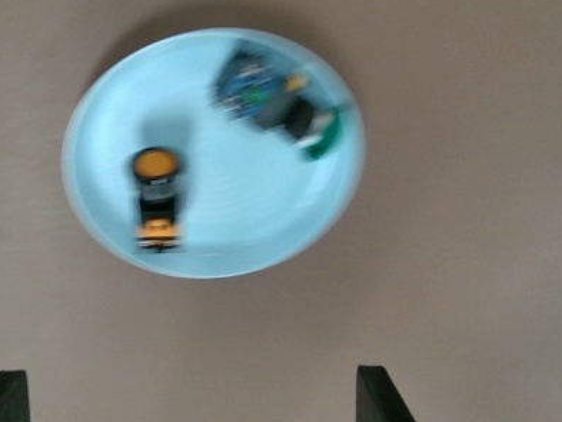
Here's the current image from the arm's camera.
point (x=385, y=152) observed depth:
39 centimeters
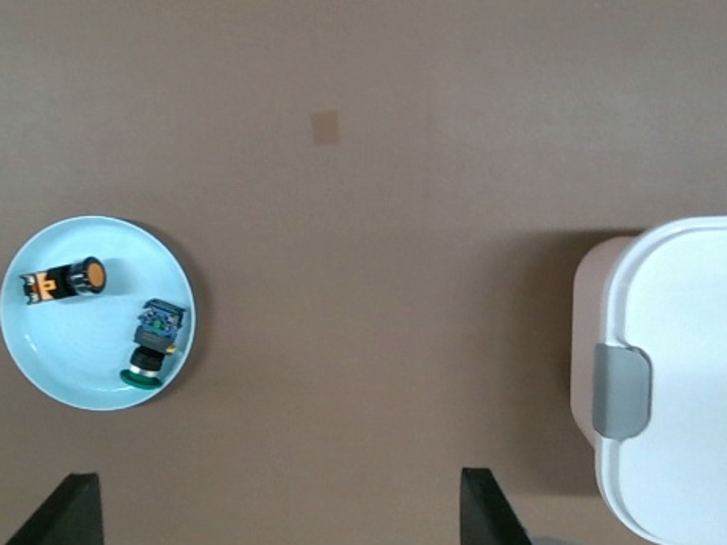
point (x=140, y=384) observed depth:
55 centimeters
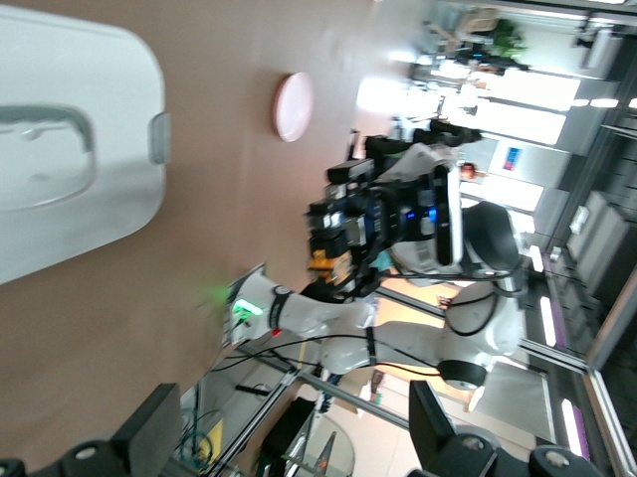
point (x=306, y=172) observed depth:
134 centimeters
